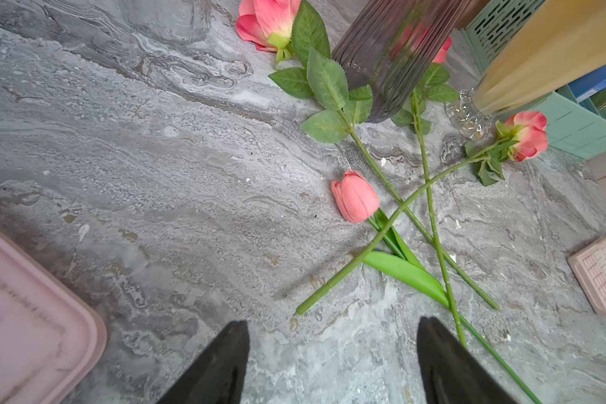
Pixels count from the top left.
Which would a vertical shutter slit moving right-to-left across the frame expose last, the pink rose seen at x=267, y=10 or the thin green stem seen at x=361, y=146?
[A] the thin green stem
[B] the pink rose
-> B
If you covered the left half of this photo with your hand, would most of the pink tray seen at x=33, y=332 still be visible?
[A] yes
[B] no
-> B
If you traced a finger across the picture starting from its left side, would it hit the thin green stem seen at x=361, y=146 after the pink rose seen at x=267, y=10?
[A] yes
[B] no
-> A
